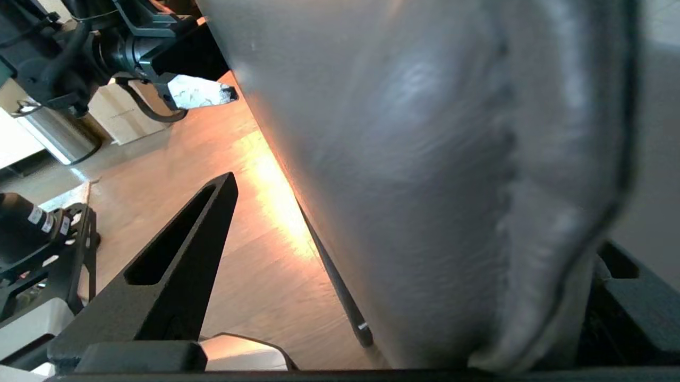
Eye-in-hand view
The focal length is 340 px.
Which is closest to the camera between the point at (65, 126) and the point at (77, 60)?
The point at (77, 60).

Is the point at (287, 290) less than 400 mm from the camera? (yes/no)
No.

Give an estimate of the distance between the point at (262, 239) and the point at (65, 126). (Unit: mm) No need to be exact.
1412 mm.

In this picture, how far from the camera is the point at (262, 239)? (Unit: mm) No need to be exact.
1082 mm.

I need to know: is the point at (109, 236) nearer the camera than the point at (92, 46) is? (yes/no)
No.

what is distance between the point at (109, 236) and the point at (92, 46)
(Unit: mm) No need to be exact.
1231 mm.

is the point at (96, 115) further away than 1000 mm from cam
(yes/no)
Yes.

